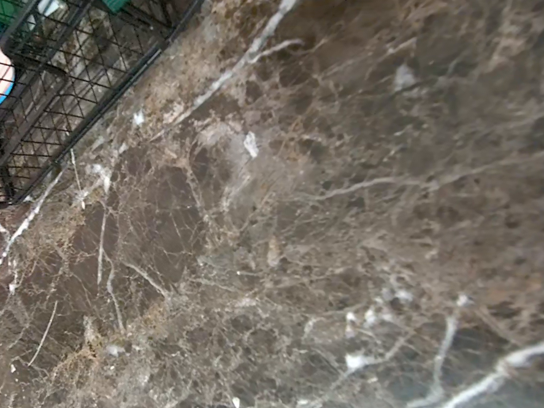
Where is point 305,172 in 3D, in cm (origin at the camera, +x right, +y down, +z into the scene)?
(1.3, -1.2, 18.7)

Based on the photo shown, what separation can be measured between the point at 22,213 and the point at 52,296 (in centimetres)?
6.7

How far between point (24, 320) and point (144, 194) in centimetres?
15.9

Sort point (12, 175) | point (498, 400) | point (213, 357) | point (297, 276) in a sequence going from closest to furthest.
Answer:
1. point (498, 400)
2. point (297, 276)
3. point (213, 357)
4. point (12, 175)

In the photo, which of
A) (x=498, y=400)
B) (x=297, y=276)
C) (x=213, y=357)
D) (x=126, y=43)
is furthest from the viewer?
(x=126, y=43)

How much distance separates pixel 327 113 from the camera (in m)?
0.183

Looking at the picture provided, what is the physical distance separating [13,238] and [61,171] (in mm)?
81

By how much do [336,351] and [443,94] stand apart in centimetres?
10.2

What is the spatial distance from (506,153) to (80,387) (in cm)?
26.9

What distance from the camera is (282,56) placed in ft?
0.634

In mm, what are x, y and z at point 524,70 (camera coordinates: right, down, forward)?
(80, -39, 154)

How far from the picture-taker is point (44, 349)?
0.913ft

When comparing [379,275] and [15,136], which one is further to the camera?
[15,136]

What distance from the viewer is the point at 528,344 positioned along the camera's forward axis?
0.492 ft

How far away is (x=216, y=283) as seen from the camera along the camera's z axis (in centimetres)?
20.8

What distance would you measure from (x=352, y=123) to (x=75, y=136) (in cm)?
17.4

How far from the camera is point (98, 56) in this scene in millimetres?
247

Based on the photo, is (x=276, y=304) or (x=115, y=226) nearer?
(x=276, y=304)

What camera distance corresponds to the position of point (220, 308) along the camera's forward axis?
0.677 feet

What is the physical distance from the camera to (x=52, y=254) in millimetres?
273

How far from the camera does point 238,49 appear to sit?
0.669 feet

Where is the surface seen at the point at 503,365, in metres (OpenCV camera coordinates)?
(0.079, 0.053, 0.153)

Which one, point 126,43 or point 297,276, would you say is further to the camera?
point 126,43
